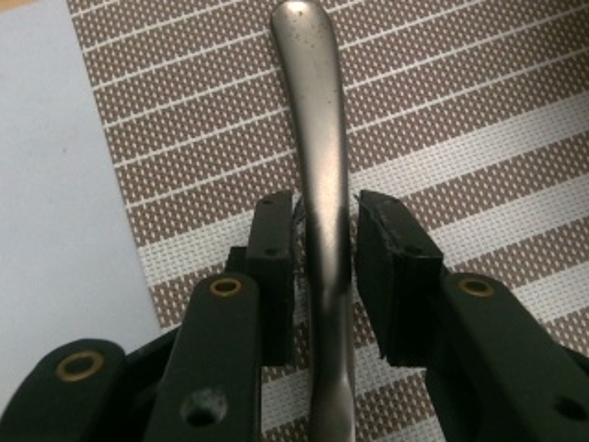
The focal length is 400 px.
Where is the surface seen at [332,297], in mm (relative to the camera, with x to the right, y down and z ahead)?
(9, 18, 95)

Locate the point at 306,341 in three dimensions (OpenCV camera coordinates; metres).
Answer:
(0.003, 0.030, 0.098)

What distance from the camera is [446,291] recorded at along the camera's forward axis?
0.225 feet

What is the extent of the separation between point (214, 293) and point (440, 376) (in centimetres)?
4.2

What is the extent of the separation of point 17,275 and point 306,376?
86mm

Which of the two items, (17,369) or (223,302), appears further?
(17,369)

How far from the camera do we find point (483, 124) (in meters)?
0.118

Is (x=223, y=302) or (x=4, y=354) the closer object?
(x=223, y=302)

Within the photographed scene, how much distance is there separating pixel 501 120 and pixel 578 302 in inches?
2.18

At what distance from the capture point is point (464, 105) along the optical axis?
11.9 cm

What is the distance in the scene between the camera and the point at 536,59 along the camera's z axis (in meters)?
0.121

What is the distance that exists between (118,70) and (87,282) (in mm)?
64

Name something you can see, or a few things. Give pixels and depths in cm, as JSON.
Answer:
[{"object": "striped placemat", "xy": [492, 139], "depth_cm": 11.8}, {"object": "metal utensil handle", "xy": [319, 139], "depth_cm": 10.2}]

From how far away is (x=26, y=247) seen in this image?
11.2cm

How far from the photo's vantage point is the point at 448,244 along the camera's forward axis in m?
0.113

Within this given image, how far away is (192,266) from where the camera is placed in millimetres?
111

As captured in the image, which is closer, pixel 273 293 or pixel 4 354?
pixel 273 293

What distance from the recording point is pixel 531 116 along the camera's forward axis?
0.390ft
